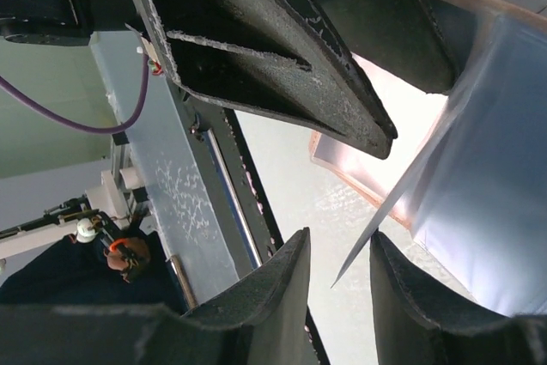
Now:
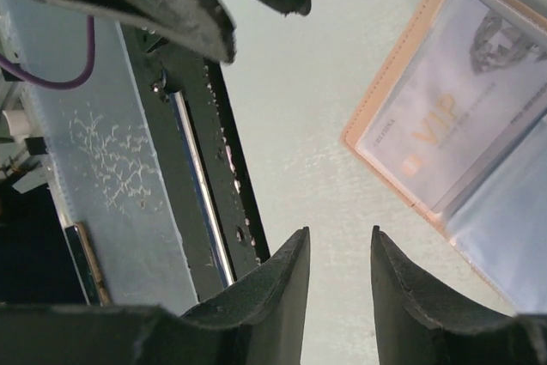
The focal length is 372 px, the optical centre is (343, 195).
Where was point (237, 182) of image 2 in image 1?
[259, 204]
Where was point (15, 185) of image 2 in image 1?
[142, 230]
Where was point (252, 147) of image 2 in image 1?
[263, 169]
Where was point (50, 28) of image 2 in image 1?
[134, 97]
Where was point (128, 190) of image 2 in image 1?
[196, 223]
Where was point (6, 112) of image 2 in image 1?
[122, 170]
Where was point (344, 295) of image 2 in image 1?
[354, 306]
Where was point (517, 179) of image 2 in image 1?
[459, 161]
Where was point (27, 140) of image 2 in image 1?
[134, 190]
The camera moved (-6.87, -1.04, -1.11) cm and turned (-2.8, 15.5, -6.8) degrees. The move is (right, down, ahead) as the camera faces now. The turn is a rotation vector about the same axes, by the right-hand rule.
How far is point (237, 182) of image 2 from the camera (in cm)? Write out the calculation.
Same point in image 1: (259, 204)
Lens distortion: small
Corrected for the turn = (259, 204) rotated by (2.8, -15.5, 6.8) degrees = (144, 168)
Disparity in x = 144 - 237 = -93 px
Pixels from centre = 144 - 343 = -199 px
Depth = (focal length · move right - pixels from centre · move ahead) / disparity = (372 · (-6.87) - (-199) · (-1.11)) / (-93) = (-2555.64 - 220.89) / (-93) = -2776.53 / (-93) = 29.9 cm
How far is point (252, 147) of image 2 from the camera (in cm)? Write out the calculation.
Same point in image 1: (263, 169)
Lens distortion: small
Corrected for the turn = (263, 169) rotated by (2.8, -15.5, 6.8) degrees = (153, 130)
Disparity in x = 153 - 252 = -99 px
Pixels from centre = 153 - 343 = -190 px
Depth = (focal length · move right - pixels from centre · move ahead) / disparity = (372 · (-6.87) - (-190) · (-1.11)) / (-99) = (-2555.64 - 210.9) / (-99) = -2766.54 / (-99) = 27.9 cm
